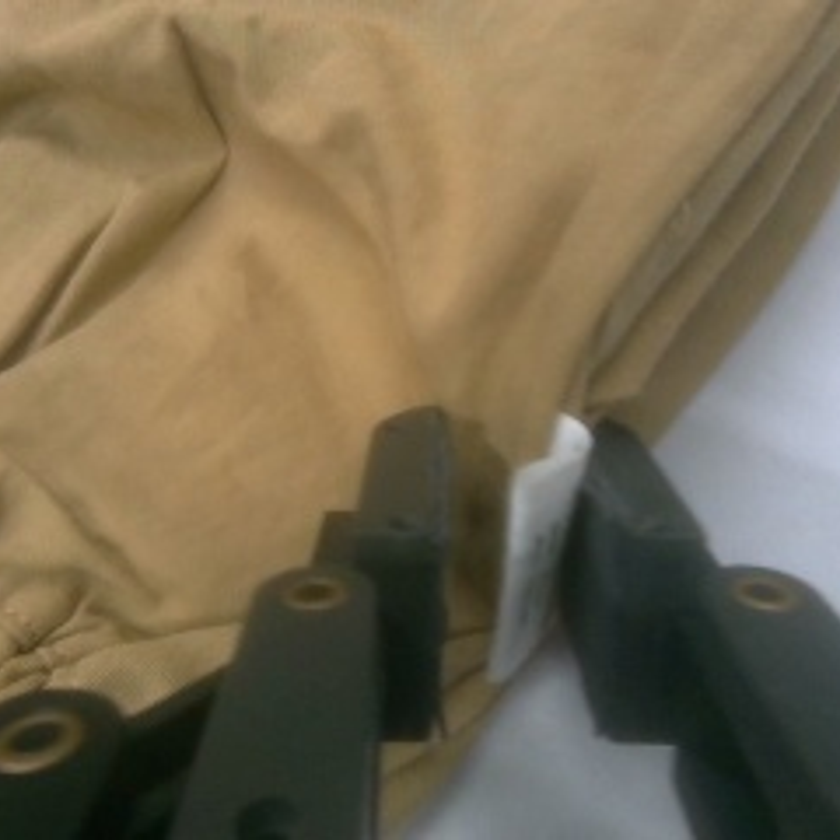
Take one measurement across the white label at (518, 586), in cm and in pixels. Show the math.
Real size ≈ 3.3 cm
Edges: (495, 681), (563, 413)
Size in pixels = √((563 − 495)² + (681 − 413)²) = 276 px
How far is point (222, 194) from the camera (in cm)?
14.0
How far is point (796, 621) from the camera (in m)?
0.061
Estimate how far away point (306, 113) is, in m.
0.118
